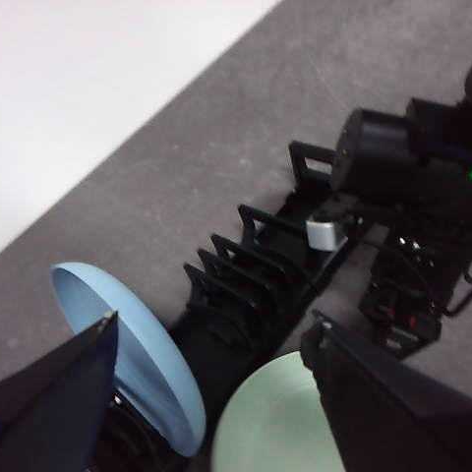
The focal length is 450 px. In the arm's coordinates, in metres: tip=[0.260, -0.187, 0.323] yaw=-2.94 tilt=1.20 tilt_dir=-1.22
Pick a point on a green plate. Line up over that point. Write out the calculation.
Green plate: pixel (271, 424)
Going straight down, the gripper lands: below the image
Offset right in the image ≈ -0.062 m
Offset up in the image ≈ 0.107 m
Image right, in the arm's axes = (cos(yaw), sin(yaw)) = (cos(-2.94), sin(-2.94)) = (-0.980, -0.200)
Image up, in the arm's axes = (-sin(yaw), cos(yaw)) = (0.200, -0.980)
Move = offset right × image right + offset up × image up = -0.062 × (-0.980, -0.200) + 0.107 × (0.200, -0.980) = (0.082, -0.092) m
New position = tip + move = (0.260, -0.187) + (0.082, -0.092) = (0.342, -0.279) m
Distance to move = √(0.082² + (-0.092)²) = 0.123 m
Already lined up (within 0.02 m)? 0.123 ≥ 0.02, so no
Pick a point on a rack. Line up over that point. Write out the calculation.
Rack: pixel (265, 265)
Going straight down, the gripper lands: below the image
Offset right in the image ≈ -0.030 m
Offset up in the image ≈ 0.227 m
Image right, in the arm's axes = (cos(yaw), sin(yaw)) = (cos(-2.94), sin(-2.94)) = (-0.980, -0.200)
Image up, in the arm's axes = (-sin(yaw), cos(yaw)) = (0.200, -0.980)
Move = offset right × image right + offset up × image up = -0.030 × (-0.980, -0.200) + 0.227 × (0.200, -0.980) = (0.075, -0.216) m
New position = tip + move = (0.260, -0.187) + (0.075, -0.216) = (0.335, -0.403) m
Distance to move = √(0.075² + (-0.216)²) = 0.229 m
Already lined up (within 0.02 m)? 0.229 ≥ 0.02, so no
